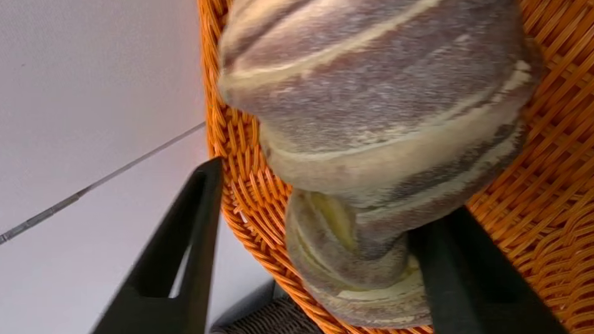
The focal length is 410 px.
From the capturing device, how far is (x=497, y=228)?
0.206 metres

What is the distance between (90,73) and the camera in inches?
6.03

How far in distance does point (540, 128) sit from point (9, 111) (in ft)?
0.696

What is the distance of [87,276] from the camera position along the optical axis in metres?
0.231

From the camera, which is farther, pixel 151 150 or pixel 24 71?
pixel 151 150

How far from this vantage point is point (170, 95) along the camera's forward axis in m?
0.188

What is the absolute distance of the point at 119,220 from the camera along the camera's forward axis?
220 millimetres

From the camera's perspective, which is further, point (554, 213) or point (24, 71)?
point (554, 213)

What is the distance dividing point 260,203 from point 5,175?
140 millimetres

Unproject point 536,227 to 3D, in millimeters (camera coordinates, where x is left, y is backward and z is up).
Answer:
(-113, -196, -29)

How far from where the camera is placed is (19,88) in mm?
139

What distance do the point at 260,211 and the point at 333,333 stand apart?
86 mm

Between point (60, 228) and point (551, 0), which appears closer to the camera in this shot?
point (551, 0)

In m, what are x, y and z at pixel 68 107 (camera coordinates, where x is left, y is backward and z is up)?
(0.090, -0.155, 0.023)

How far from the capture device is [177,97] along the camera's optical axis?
0.192 meters

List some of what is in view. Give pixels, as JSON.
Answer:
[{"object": "loaf", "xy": [373, 121]}]

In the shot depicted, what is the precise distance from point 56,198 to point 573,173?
0.231 metres

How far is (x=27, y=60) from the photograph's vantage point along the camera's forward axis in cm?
13.5
